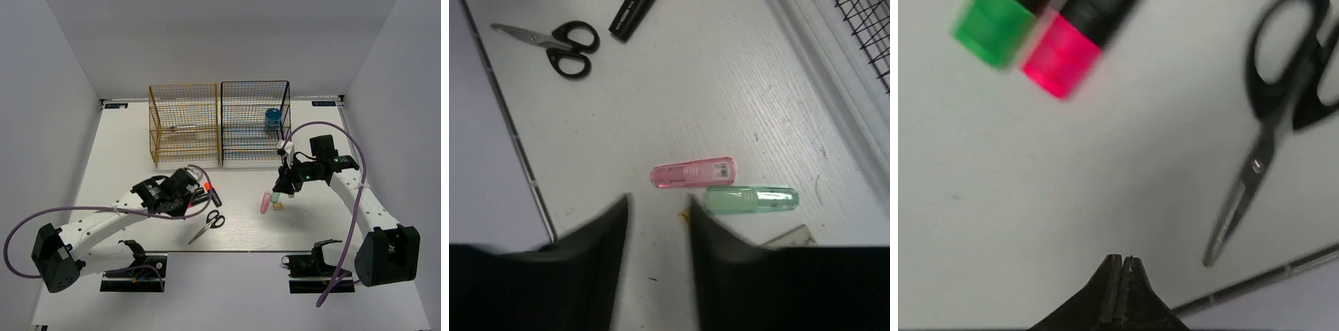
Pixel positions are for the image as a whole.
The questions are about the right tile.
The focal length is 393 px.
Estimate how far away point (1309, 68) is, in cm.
19.2
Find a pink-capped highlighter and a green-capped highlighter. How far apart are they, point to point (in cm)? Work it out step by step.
Pink-capped highlighter: pixel (1060, 63), depth ≈ 18.3 cm
Green-capped highlighter: pixel (991, 23), depth ≈ 17.5 cm
Gap in the image plane ≈ 3.4 cm
Depth gap = 18.3 - 17.5 = 0.8 cm
Distance = √(gap in the image plane² + depth gap²) = √(3.4² + 0.8²) = 3.5 cm
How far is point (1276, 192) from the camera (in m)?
0.23
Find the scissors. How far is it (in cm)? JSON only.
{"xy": [1262, 157], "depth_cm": 21.5}
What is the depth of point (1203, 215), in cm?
23.5
